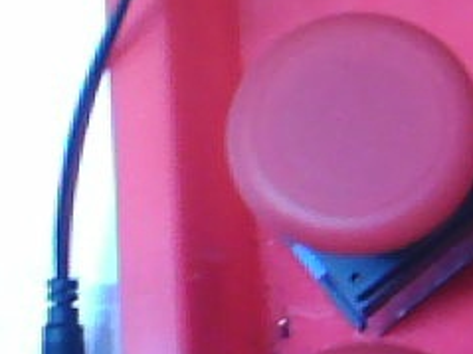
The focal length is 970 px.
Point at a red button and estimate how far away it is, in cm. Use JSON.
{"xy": [355, 137], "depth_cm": 14.3}
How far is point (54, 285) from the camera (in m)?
0.210
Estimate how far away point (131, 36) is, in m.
0.208
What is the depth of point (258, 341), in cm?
21.1
